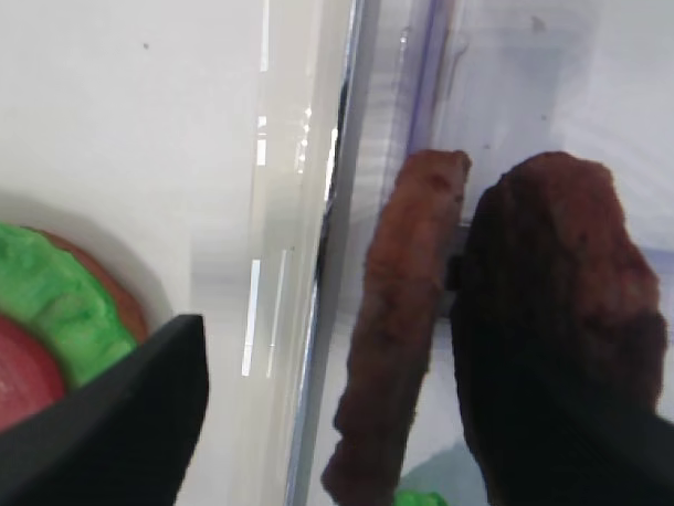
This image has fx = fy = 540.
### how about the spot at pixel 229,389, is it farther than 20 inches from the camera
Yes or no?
No.

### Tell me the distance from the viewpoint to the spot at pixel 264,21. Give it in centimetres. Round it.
The spot at pixel 264,21 sits about 16 centimetres away.

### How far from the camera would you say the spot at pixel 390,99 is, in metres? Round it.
Roughly 0.17 metres from the viewpoint.

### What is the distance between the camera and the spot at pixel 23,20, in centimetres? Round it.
Estimated at 16 centimetres.

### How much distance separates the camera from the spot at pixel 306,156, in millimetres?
176 millimetres or so.

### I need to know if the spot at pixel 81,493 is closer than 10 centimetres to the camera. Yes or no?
Yes.

